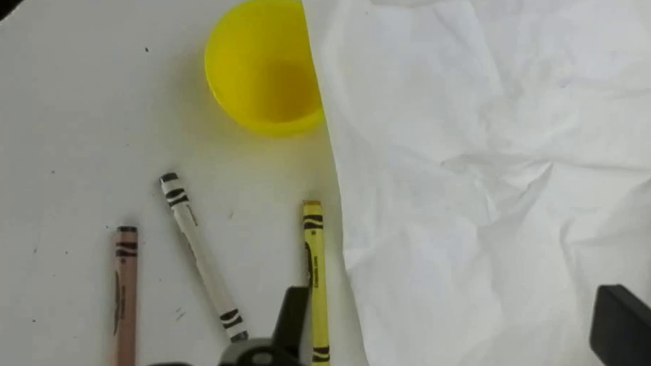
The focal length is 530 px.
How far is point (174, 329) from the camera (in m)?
0.238
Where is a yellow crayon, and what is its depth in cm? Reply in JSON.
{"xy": [313, 218], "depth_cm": 24.3}
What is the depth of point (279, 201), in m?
0.250
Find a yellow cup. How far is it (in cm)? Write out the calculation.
Location: (258, 67)
Endpoints: (246, 1), (272, 136)
Size in the image = sqrt((272 - 246)^2 + (136 - 1)^2) = 137 px
Real size: about 5.9 cm
Depth = focal length * real size / size in the image = 530 * 5.9 / 137 = 22.8 cm
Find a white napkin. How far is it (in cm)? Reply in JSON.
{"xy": [526, 196], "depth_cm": 26.0}
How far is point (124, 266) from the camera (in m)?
0.233
